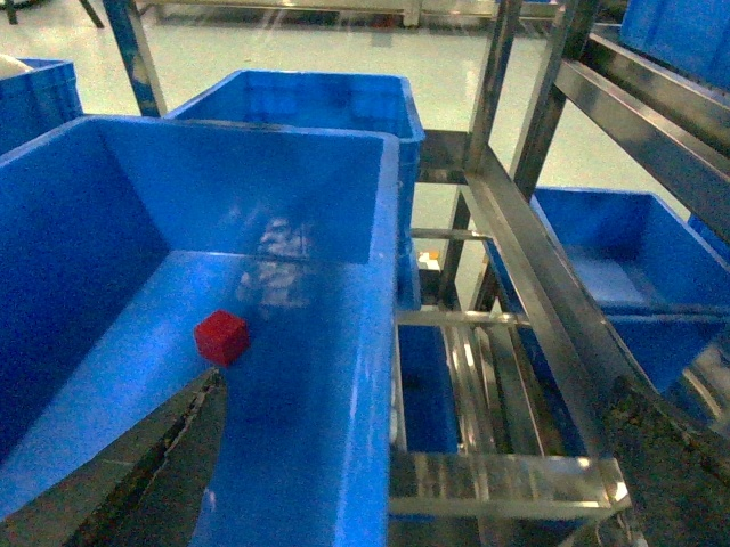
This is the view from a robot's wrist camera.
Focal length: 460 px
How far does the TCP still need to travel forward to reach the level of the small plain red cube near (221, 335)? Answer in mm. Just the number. 266
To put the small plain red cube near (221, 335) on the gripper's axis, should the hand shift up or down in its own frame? down
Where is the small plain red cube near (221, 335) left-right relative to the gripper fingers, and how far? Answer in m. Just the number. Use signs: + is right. -0.156
